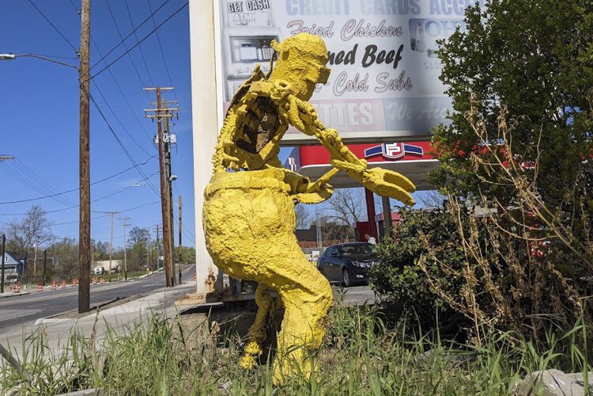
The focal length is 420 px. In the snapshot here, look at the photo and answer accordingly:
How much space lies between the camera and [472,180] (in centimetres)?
382

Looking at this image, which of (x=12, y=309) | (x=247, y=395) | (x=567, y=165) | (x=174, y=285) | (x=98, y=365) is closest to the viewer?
(x=247, y=395)

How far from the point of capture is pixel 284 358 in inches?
91.7

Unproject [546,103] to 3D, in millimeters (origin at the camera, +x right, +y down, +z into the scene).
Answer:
(2120, -800, 3590)

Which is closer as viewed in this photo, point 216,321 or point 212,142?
point 216,321

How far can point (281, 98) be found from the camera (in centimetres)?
306

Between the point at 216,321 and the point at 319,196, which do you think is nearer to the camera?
the point at 216,321

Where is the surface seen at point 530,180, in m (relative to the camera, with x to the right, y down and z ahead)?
(1.92, -0.15, 3.47)

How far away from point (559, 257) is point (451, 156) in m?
1.31

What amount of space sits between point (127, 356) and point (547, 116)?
12.2ft

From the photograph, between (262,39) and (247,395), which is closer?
(247,395)

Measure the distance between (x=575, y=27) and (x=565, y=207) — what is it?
147 cm

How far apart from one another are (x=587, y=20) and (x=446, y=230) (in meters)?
2.08

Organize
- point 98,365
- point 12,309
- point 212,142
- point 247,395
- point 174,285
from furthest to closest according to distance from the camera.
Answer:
point 174,285 > point 12,309 > point 212,142 > point 98,365 > point 247,395

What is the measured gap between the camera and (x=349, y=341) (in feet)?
11.2

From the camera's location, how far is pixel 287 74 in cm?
327

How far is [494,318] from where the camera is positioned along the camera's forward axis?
2736 millimetres

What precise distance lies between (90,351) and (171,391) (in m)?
1.00

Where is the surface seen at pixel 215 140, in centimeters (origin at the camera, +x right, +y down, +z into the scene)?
(-124, -88, 647)

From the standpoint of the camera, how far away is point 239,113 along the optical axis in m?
3.20

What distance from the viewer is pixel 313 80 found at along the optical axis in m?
3.33

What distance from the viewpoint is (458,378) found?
7.24 ft

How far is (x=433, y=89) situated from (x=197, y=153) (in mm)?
3816
